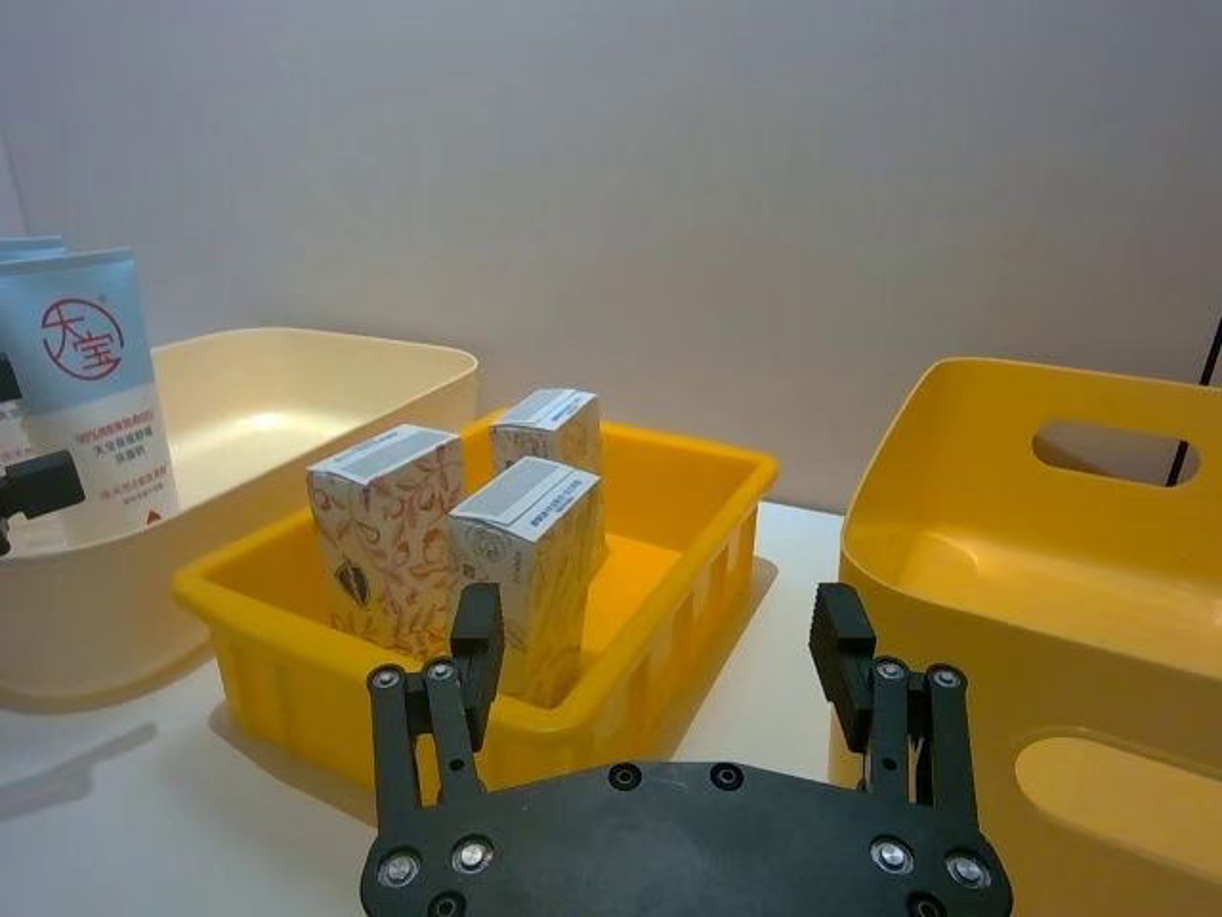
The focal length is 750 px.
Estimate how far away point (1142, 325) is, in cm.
40.7
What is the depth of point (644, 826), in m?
0.11
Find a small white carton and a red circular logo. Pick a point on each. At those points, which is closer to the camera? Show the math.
Small white carton: pixel (524, 533), depth ~ 25.7 cm
Red circular logo: pixel (83, 335), depth ~ 42.9 cm
Depths: 25.7 < 42.9
Closer: small white carton
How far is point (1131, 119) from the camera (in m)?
0.38
